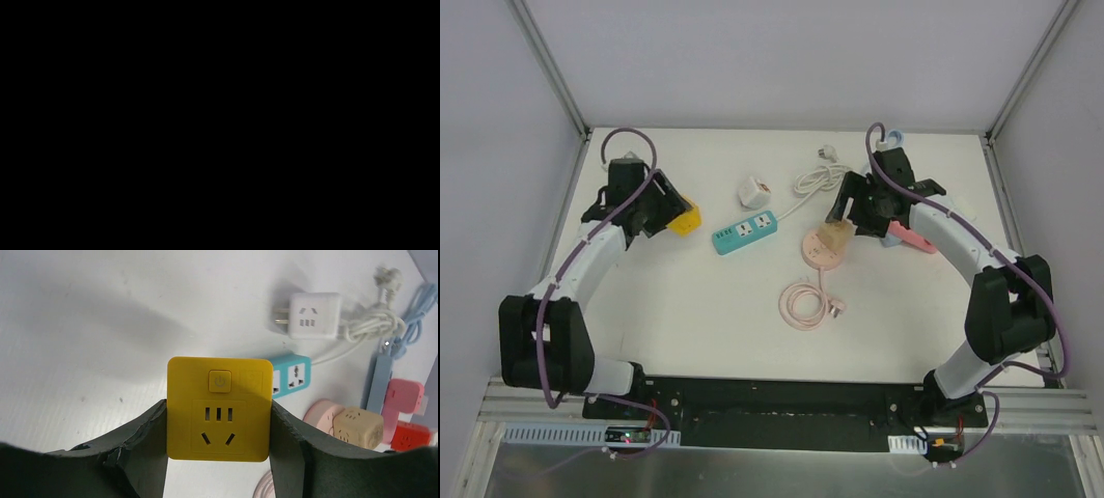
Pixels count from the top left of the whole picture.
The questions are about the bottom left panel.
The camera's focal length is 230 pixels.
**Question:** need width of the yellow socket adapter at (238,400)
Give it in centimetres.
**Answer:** 5.6

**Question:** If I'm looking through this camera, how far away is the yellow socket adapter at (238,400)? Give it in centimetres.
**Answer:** 12.3

